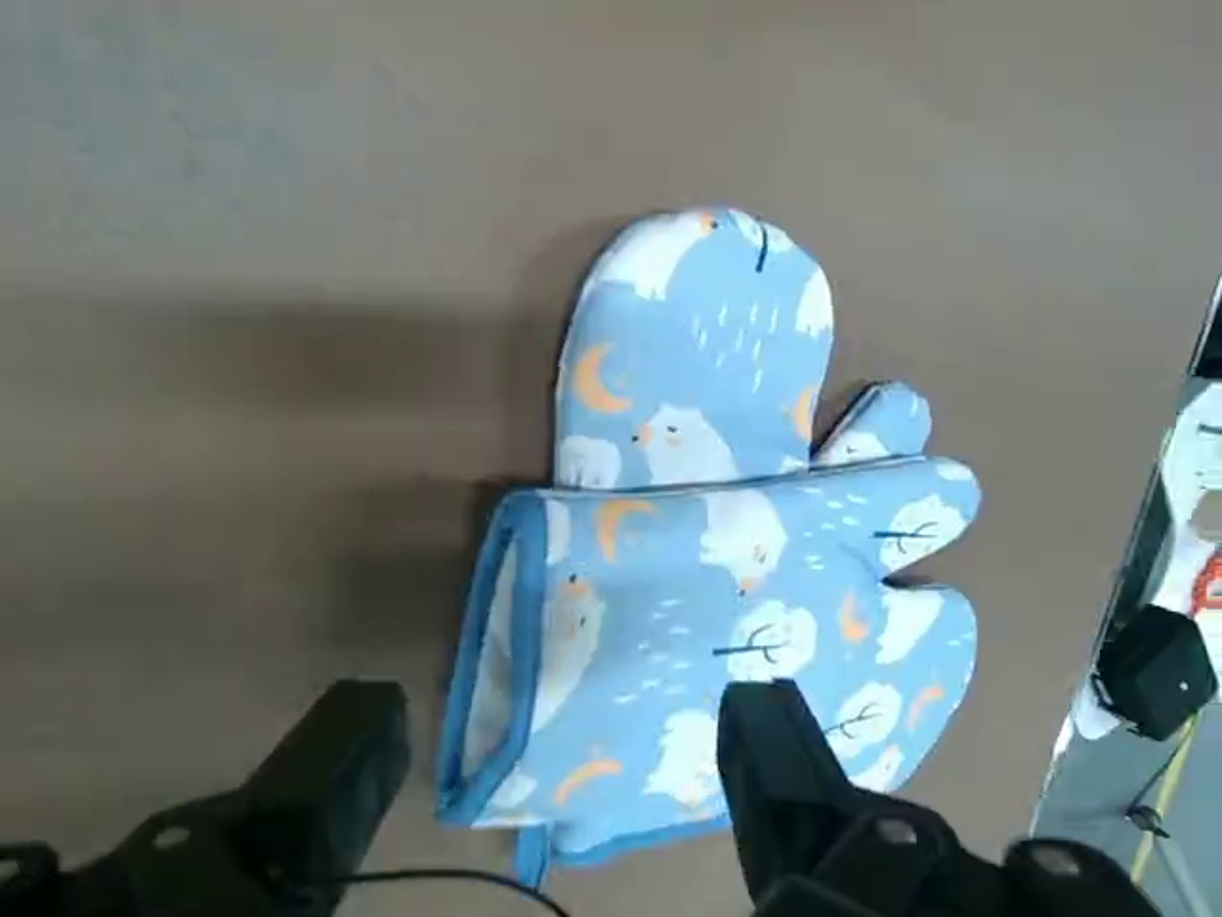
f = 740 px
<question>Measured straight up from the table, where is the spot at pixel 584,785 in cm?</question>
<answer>Approx. 4.7 centimeters</answer>
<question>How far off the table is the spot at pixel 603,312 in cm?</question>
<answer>Approx. 2.1 centimeters</answer>
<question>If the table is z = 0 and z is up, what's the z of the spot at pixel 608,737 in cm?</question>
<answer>Approx. 5.0 centimeters</answer>
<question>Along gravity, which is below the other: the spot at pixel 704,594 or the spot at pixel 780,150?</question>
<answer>The spot at pixel 780,150</answer>
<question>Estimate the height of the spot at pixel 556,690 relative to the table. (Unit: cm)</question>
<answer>Approx. 5.4 centimeters</answer>
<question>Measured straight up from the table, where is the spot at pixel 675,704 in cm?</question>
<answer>Approx. 4.7 centimeters</answer>
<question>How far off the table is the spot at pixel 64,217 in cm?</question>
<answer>Approx. 0.0 centimeters</answer>
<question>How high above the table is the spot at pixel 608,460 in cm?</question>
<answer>Approx. 2.2 centimeters</answer>
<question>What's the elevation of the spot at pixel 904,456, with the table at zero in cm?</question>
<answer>Approx. 1.6 centimeters</answer>
